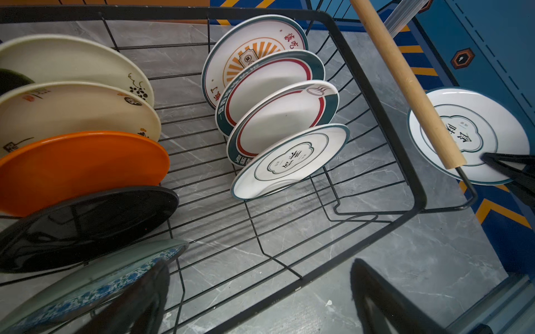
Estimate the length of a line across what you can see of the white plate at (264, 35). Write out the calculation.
Physical span ≈ 14.8 cm
Opposite edges: (201, 82), (295, 22)
Apparent span = √((295 - 201)² + (82 - 22)²) = 112 px
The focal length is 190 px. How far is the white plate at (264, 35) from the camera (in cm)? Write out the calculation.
Distance from the camera = focal length · physical span / apparent span = 190 · 14.8 / 112 = 25.1 cm
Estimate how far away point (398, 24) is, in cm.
60.5
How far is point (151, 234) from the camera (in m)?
0.28
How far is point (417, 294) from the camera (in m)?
0.36
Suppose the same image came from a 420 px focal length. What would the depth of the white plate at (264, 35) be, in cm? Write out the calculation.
Distance from the camera = focal length · physical span / apparent span = 420 · 14.8 / 112 = 55.5 cm
